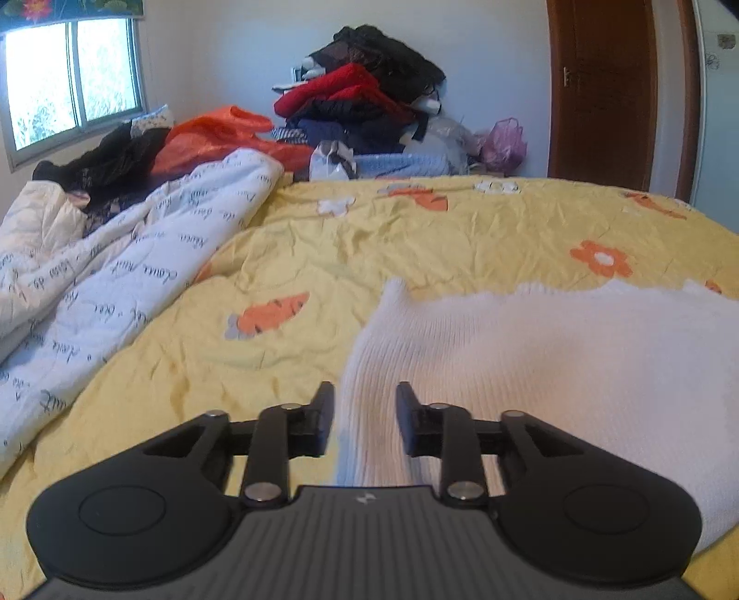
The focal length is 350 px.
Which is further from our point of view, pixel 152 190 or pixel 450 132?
pixel 450 132

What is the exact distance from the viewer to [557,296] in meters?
0.298

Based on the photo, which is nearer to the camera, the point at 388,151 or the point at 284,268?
the point at 284,268

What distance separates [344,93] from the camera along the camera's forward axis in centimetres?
140.2

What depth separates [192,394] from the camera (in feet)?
0.809

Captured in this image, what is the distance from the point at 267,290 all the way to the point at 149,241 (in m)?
0.185

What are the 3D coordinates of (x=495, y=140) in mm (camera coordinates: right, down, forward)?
(781, -1000, 1786)

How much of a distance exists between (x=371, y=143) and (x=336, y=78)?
1.235 feet

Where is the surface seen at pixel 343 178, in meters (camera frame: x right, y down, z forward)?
(-0.049, -0.301, 0.766)

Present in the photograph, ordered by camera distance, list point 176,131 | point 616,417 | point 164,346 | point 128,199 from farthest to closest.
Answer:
point 176,131
point 128,199
point 164,346
point 616,417

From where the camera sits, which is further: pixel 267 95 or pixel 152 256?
pixel 267 95

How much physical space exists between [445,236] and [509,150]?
1.720m

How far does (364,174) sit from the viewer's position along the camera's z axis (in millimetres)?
874

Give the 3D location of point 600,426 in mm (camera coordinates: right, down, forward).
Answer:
(148, 75, 171)

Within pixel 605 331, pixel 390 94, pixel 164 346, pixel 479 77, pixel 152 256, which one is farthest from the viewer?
pixel 479 77

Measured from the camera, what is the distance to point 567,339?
0.236 meters

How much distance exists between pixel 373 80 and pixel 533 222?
4.650 feet

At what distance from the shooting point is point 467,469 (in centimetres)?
6.8

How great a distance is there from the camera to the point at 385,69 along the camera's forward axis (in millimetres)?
1535

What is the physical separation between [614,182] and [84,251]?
282.6cm

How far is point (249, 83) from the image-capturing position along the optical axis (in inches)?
79.23

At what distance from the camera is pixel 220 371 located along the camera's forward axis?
27.0 cm

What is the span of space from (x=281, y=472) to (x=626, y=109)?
279.6cm
